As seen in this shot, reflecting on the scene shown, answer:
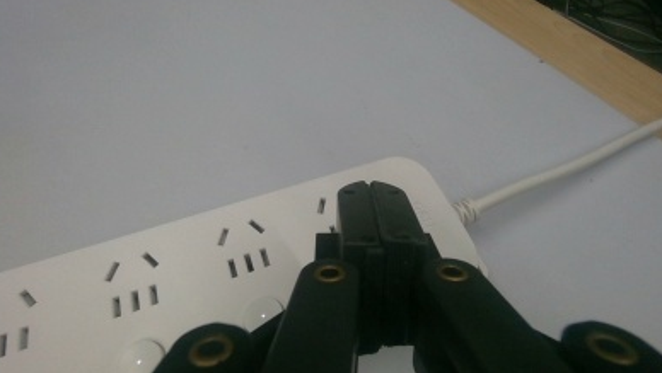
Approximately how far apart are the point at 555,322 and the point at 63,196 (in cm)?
24.8

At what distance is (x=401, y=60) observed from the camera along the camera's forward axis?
0.261 m

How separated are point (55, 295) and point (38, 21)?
0.777ft

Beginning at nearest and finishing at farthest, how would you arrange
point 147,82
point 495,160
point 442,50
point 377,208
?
point 377,208, point 495,160, point 147,82, point 442,50

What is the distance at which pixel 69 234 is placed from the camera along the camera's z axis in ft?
0.589

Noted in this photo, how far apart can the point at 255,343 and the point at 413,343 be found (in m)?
0.034

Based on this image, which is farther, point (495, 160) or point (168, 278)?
point (495, 160)

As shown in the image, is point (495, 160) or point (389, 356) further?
point (495, 160)

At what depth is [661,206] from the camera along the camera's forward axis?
0.668 ft

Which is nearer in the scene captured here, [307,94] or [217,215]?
[217,215]

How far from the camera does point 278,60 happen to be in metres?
0.256

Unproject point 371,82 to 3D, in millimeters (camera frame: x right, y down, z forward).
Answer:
(27, -69, 247)

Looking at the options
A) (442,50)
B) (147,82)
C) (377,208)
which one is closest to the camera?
(377,208)

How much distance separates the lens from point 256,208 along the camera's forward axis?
0.511ft

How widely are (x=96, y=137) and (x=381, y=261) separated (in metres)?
0.205

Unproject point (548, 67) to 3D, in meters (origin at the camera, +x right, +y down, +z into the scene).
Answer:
(0.154, -0.084, 0.262)

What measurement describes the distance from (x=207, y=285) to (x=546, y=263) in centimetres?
15.9

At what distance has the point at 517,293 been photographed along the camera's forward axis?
0.174 metres

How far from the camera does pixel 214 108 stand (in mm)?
229

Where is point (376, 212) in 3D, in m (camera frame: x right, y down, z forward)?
(0.011, 0.006, 0.090)

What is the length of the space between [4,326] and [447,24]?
0.311m

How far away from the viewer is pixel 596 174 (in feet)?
0.699

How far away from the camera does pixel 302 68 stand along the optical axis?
252mm
